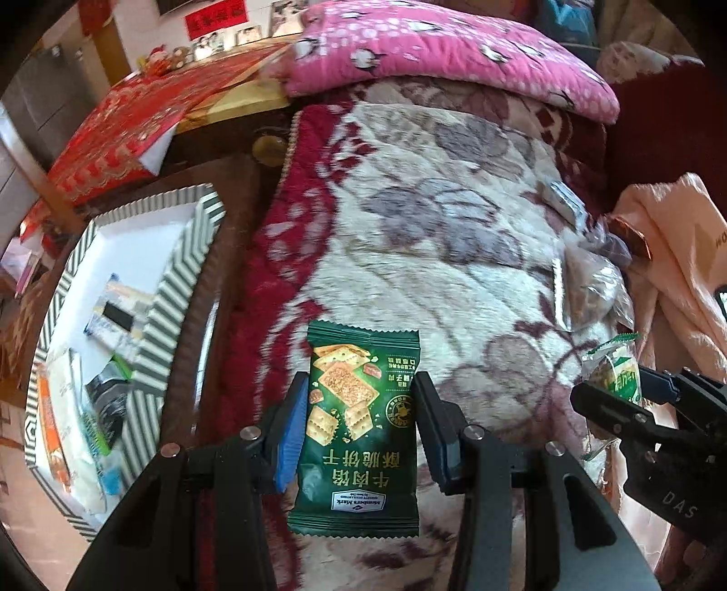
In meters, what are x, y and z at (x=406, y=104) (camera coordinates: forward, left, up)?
(0.328, -0.065, 0.295)

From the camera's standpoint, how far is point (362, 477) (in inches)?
3.62

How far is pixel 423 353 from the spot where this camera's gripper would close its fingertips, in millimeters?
66

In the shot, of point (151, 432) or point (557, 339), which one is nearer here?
point (151, 432)

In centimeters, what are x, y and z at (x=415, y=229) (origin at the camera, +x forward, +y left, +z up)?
(21.2, -4.2, 6.0)

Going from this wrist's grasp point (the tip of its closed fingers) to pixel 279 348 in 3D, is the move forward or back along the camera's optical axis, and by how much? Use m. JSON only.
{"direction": "forward", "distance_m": 0.063}

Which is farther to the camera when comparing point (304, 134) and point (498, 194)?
point (304, 134)

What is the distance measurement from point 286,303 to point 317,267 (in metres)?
0.036

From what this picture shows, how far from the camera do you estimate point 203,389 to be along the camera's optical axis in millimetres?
174

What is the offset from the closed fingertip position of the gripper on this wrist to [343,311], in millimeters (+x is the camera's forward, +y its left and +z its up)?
(70, 13, 31)

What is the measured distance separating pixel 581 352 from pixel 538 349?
5.1 centimetres

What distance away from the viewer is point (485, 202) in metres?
0.252

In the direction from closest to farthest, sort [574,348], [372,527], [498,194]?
1. [372,527]
2. [574,348]
3. [498,194]

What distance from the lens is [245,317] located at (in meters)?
0.213

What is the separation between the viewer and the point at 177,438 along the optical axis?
0.486ft

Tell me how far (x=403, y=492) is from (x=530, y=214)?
29.1 centimetres

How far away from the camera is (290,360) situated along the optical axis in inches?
7.41

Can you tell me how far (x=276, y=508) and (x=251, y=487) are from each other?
12.7cm

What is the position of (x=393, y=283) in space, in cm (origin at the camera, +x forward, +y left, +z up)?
(20.7, -2.3, 1.6)

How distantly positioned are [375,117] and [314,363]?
332 millimetres

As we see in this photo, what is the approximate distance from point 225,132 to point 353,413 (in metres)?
0.562

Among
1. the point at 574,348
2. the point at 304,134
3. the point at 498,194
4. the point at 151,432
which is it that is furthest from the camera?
the point at 304,134

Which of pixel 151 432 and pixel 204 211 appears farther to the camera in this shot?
pixel 204 211

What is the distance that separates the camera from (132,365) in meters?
0.149

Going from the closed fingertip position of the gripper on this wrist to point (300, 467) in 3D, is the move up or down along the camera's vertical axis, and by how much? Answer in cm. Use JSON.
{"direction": "down", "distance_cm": 2.7}

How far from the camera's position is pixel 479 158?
0.301 m

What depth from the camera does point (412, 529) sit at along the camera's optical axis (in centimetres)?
8.0
